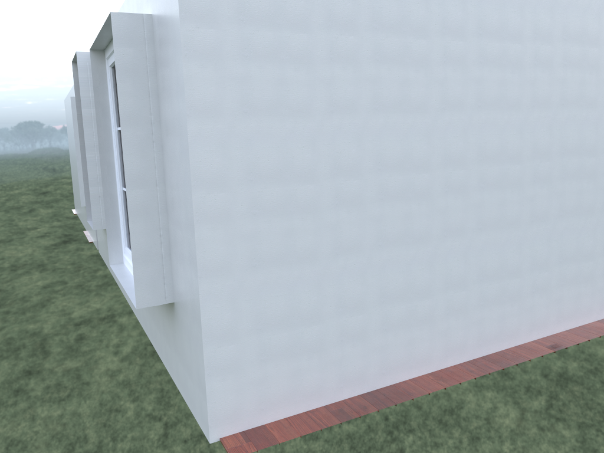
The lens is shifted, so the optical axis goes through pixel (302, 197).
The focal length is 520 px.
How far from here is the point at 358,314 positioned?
3.60 meters

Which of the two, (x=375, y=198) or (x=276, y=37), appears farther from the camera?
(x=375, y=198)

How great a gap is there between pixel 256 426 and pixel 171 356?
1010 mm

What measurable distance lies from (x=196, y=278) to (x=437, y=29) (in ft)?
7.78

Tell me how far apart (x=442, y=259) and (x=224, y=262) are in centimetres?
170

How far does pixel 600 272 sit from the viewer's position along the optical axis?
188 inches

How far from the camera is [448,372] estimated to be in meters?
3.93

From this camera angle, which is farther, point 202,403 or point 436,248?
point 436,248

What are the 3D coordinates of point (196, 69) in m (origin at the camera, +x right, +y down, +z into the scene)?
(-0.59, -0.72, 2.95)

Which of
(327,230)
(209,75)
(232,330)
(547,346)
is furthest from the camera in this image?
(547,346)

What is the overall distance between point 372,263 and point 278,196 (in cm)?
86

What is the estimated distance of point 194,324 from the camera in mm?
3250

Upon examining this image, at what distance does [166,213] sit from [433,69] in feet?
7.02

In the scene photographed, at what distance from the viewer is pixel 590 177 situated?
4592mm

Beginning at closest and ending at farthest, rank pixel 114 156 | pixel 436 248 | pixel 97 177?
1. pixel 436 248
2. pixel 114 156
3. pixel 97 177

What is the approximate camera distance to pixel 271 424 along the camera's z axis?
334cm

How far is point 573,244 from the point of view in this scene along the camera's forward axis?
456cm

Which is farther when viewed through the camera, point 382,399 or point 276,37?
point 382,399

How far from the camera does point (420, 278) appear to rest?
382 centimetres

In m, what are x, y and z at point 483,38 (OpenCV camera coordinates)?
(1.35, -1.18, 3.89)

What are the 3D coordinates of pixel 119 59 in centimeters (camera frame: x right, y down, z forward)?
(-119, -90, 341)

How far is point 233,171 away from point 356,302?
49.9 inches

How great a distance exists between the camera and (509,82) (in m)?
4.05
